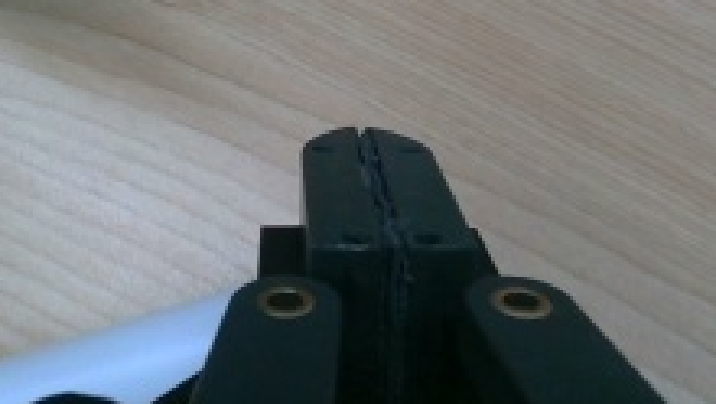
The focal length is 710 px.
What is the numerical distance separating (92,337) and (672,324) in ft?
0.361

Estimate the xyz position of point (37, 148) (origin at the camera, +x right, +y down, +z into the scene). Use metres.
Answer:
(-0.074, -0.012, 0.157)

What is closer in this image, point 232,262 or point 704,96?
point 232,262

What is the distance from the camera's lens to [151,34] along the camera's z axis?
171 millimetres

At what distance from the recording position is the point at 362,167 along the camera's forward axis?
0.099 m

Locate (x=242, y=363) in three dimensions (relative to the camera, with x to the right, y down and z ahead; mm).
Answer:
(-10, 14, 63)

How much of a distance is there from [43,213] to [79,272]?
1.7 centimetres

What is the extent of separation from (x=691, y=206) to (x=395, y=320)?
0.334 ft

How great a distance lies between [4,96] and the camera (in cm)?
16.2

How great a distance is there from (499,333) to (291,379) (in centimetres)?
2.0

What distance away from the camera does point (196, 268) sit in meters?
0.147

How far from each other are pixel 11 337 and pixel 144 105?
5.8 cm

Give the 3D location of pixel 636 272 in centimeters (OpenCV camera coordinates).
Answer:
(5.6, 1.4, 15.1)

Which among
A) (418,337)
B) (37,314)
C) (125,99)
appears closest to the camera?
(418,337)

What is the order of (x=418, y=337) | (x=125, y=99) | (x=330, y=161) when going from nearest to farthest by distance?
(x=418, y=337) < (x=330, y=161) < (x=125, y=99)

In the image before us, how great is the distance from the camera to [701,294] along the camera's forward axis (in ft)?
0.490

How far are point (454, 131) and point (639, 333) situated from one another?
0.183ft

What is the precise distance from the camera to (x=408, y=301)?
3.15 inches

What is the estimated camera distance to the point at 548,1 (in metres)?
0.179

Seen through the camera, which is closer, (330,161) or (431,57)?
(330,161)

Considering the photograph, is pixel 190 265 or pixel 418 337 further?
pixel 190 265

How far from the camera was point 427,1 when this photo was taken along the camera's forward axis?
7.00 inches

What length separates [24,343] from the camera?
0.457 ft
